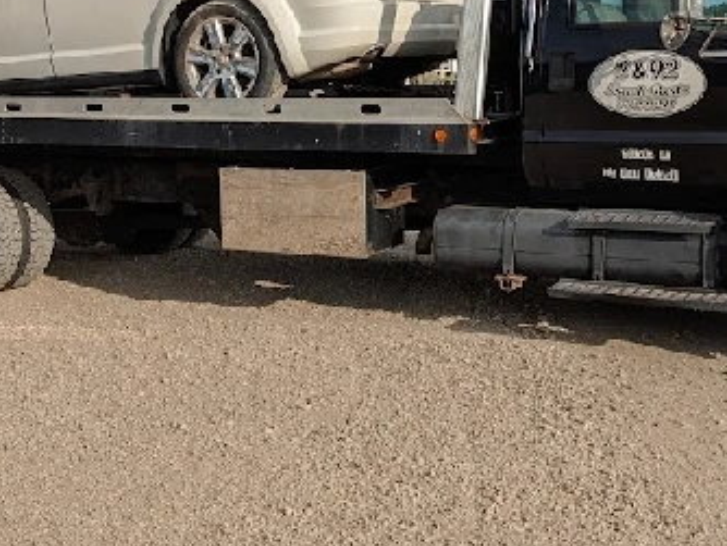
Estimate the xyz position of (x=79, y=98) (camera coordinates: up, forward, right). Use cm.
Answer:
(103, 705, -167)

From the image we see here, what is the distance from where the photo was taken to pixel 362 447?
4.75m

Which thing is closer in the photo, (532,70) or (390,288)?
(532,70)

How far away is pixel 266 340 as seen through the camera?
6.41m

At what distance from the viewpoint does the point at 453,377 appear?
222 inches

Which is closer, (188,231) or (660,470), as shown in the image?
(660,470)

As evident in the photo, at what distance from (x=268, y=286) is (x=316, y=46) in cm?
203

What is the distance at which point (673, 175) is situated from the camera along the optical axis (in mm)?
5898

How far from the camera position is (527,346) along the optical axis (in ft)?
20.1

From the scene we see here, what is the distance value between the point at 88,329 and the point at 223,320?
749mm

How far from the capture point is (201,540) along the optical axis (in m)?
3.94

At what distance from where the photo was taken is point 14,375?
5.94m

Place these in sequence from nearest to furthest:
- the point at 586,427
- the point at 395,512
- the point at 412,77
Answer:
the point at 395,512, the point at 586,427, the point at 412,77

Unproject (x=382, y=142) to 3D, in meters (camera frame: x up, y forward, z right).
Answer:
(0.68, 6.21, 0.10)

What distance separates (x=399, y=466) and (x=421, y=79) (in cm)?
322

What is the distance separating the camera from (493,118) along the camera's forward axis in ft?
20.6

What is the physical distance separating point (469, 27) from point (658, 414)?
7.47 feet

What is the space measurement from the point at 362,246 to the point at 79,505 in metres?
2.66

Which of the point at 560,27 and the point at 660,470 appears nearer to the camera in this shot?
the point at 660,470

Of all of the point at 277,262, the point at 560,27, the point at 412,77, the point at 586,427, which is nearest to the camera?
the point at 586,427

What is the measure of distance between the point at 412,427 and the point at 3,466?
1584 mm

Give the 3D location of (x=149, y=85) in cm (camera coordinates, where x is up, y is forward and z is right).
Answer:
(113, 717, -129)

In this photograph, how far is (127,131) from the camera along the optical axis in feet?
22.5
